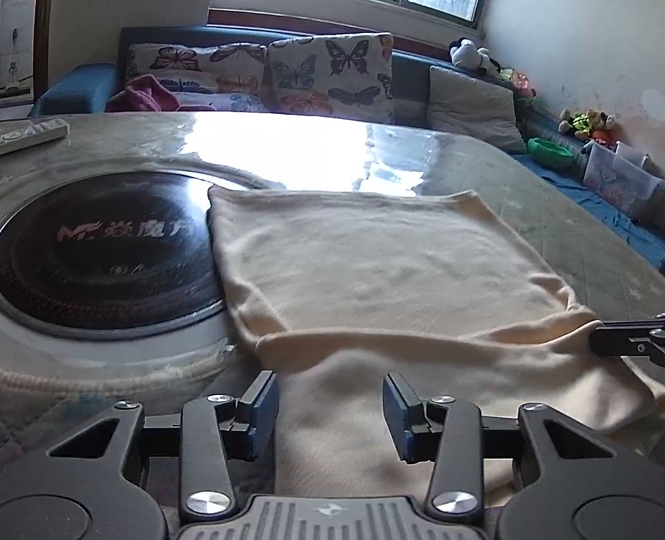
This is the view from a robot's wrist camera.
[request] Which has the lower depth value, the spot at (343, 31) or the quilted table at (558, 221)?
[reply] quilted table at (558, 221)
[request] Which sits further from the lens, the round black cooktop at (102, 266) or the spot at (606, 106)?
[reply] spot at (606, 106)
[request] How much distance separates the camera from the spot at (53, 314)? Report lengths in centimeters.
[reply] 21.4
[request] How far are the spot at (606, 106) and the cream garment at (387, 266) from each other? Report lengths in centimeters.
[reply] 240.4
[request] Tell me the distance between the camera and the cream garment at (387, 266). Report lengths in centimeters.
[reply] 30.7
